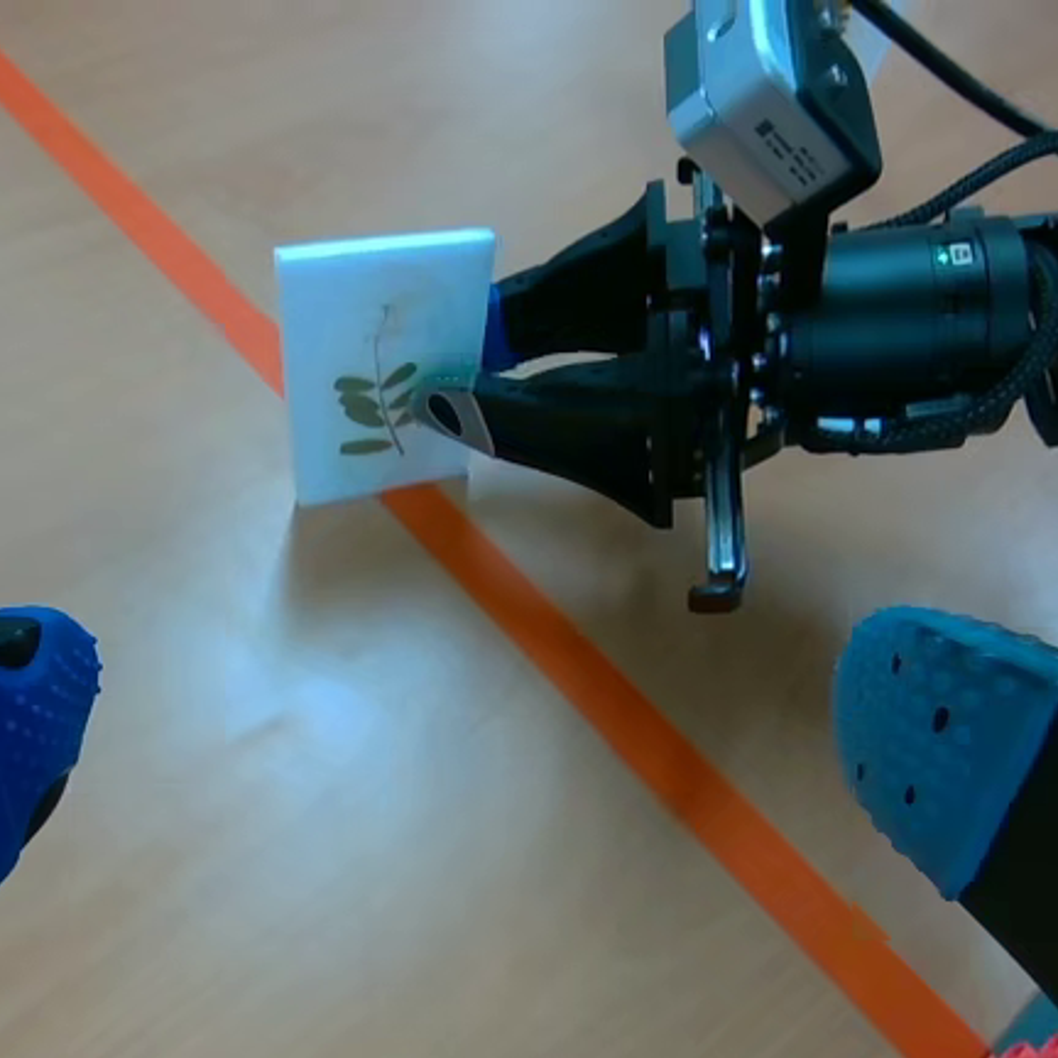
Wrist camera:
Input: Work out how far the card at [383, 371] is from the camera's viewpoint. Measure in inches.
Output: roughly 11.0 in
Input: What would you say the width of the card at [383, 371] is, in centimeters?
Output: roughly 5.7 cm
